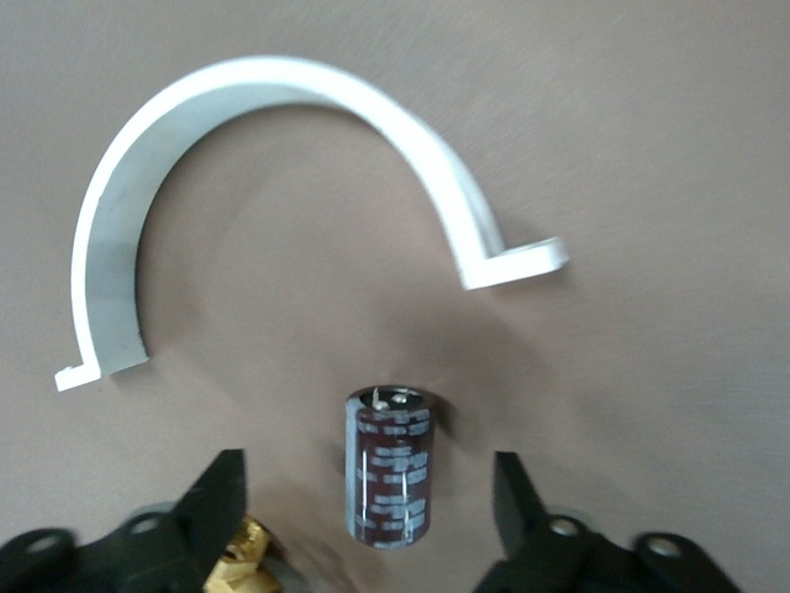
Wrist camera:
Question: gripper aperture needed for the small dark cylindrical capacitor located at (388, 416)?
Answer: 2.8 centimeters.

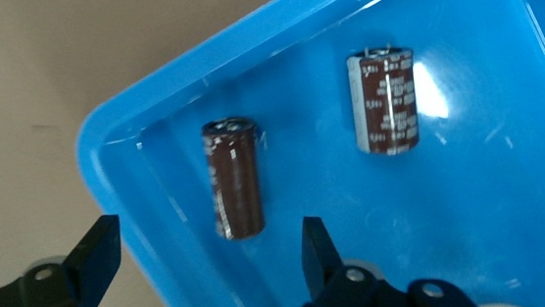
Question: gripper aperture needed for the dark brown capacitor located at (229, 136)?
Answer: 2.4 centimeters.

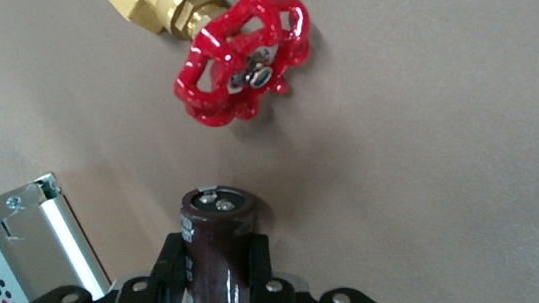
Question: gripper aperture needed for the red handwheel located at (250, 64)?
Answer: 4.8 centimeters.

